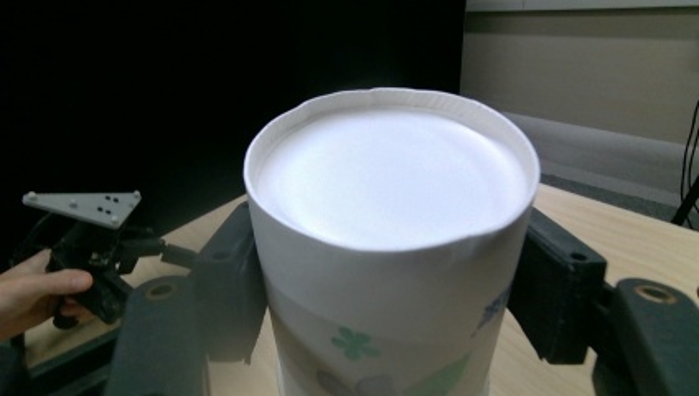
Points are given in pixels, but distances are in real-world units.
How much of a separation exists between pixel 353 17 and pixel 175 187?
69.7cm

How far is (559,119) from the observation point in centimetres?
155.4

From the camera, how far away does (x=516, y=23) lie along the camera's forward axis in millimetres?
1513

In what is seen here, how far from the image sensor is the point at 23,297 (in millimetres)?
318

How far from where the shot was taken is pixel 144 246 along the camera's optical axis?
0.401m

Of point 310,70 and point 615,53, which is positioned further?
point 615,53

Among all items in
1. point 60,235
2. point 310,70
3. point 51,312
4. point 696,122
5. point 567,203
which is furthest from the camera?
point 696,122

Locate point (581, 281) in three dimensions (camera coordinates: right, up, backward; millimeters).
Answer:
(45, -16, -68)

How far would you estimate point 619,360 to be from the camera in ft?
0.210

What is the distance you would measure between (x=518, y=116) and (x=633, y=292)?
184.9cm

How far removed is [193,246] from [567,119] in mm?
1601

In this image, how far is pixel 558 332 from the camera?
0.073 meters

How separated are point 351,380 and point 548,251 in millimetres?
48

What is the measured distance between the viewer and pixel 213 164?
0.939m

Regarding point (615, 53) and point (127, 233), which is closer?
point (127, 233)

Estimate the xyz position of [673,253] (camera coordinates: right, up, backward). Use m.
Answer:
(0.328, -0.056, -0.360)

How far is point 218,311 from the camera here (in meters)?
0.070
